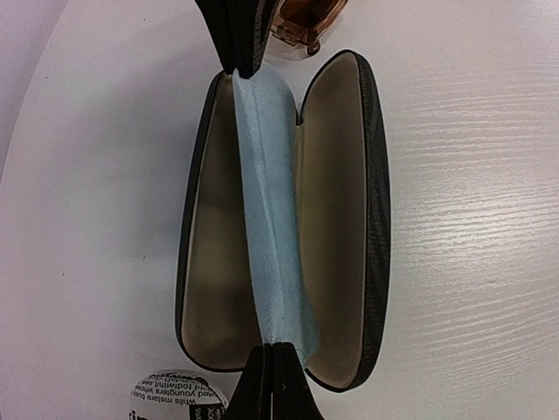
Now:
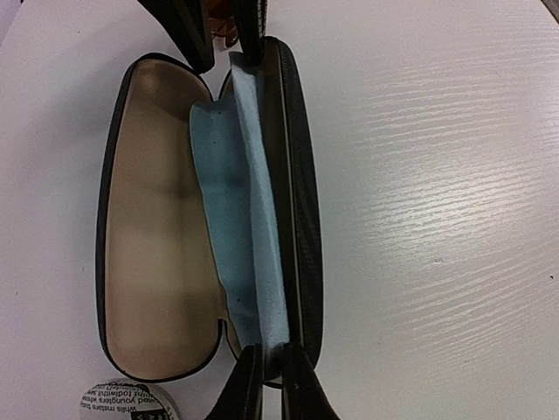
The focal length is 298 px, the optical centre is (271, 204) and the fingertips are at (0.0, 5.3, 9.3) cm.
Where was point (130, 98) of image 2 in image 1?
[215, 109]
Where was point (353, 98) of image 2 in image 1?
[430, 122]
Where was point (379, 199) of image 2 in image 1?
[447, 220]
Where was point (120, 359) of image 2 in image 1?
[191, 347]
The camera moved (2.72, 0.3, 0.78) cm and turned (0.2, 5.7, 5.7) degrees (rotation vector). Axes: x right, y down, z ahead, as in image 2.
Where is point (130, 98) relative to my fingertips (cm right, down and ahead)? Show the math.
Same point in image 1: (215, 109)
Lens distortion: too large to triangulate
Estimated depth ≈ 12.6 cm
Right of the camera ≈ -6.8 cm
Down from the camera ≈ -5.1 cm
Offset = (right, down, depth) - fingertips = (-6.8, -5.1, 12.6) - (0.0, 5.3, 9.3) = (-6.8, -10.4, 3.3) cm
Is that point where the fingertips would close? no
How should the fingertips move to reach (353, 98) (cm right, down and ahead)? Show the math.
Same point in image 1: (430, 122)
Lens distortion: too large to triangulate
Estimated depth ≈ 15.9 cm
Right of the camera ≈ 4.7 cm
Down from the camera ≈ -6.1 cm
Offset = (right, down, depth) - fingertips = (4.7, -6.1, 15.9) - (0.0, 5.3, 9.3) = (4.7, -11.4, 6.6) cm
Is that point where the fingertips would close? no
